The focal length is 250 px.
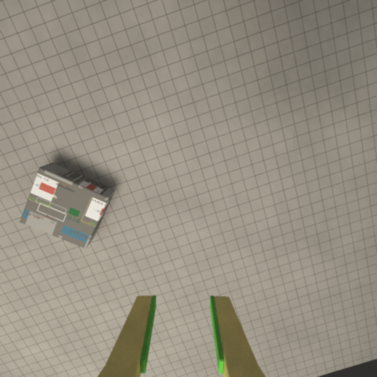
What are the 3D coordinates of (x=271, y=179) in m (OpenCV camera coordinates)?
(0.095, -0.010, 0.286)

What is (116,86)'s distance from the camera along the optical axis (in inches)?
9.89

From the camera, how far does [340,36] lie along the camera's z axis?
0.250 metres

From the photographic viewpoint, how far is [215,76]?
254 millimetres

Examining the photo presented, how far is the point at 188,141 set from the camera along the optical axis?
0.884 ft

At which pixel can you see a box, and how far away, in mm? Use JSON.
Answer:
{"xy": [66, 205], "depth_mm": 250}

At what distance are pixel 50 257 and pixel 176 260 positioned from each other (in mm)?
151

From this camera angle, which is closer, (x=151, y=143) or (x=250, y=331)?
(x=151, y=143)

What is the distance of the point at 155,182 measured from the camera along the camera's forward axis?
28.0 cm

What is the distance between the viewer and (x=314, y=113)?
268 millimetres

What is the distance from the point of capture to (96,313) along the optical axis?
1.055 feet

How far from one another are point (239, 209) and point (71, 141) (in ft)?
0.658

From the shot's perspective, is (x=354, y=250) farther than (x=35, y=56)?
Yes

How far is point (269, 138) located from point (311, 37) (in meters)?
0.105

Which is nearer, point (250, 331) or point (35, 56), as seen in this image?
point (35, 56)

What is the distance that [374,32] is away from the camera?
0.821 ft

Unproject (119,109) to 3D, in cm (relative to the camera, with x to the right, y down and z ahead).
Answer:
(-7.1, -8.1, 25.7)

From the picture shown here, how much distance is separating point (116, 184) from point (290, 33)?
23.8 centimetres
